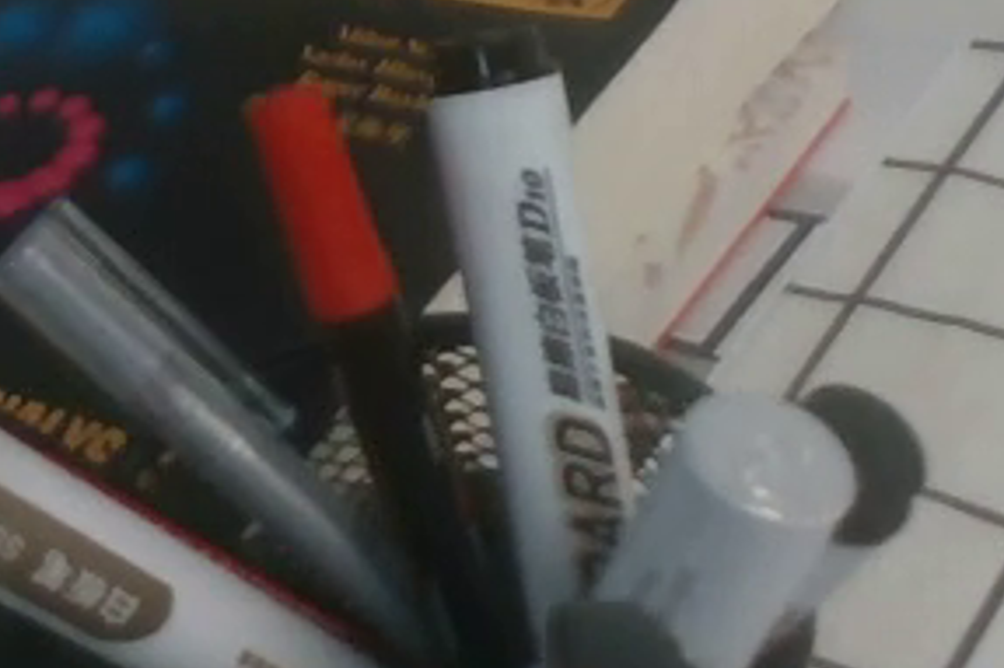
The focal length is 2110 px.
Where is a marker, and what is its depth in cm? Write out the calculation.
Location: (502, 103)
Endpoints: (474, 336), (600, 311)
Apparent size = √((600 - 474)² + (336 - 311)²) = 128 px
Physical size ≈ 1.5 cm
Distance from the camera = focal length × physical size / apparent size = 2110 × 1.5 / 128 = 24.7 cm
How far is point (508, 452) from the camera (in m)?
0.245
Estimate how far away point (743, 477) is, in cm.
17.5
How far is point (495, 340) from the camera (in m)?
0.240
